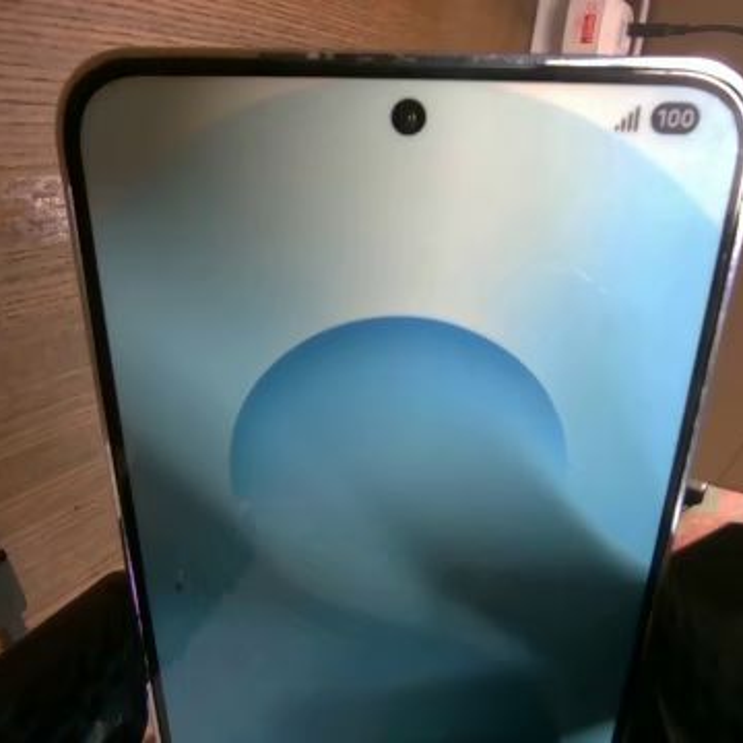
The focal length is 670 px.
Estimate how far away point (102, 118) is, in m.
0.065
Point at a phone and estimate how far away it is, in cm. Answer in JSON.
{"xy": [409, 240], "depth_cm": 6.9}
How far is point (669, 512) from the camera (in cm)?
8.2
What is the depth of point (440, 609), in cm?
8.5
